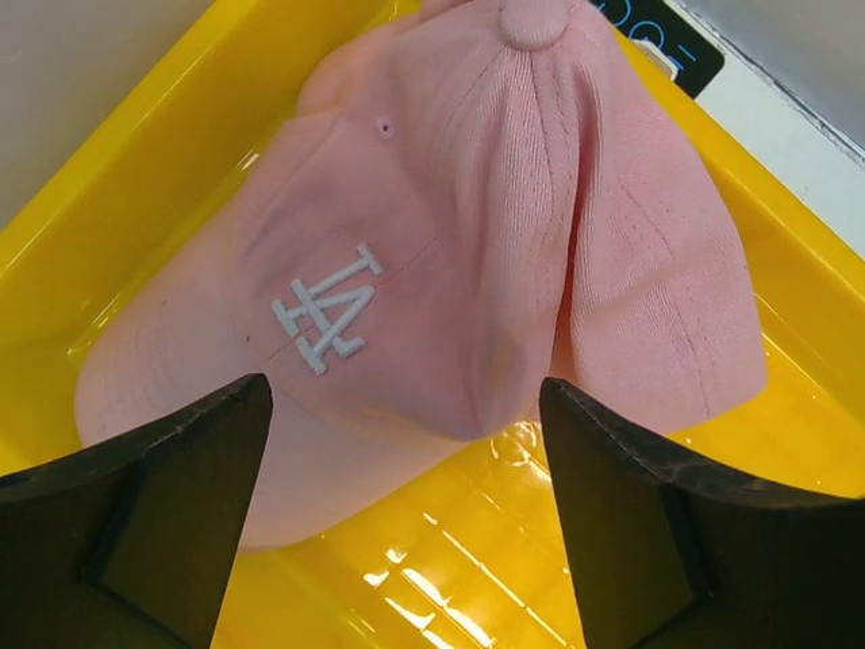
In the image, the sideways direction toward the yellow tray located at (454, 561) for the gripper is right.
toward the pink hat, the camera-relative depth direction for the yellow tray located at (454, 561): closer
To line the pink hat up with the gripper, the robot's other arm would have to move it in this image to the left.
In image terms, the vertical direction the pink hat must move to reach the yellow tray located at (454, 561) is down.
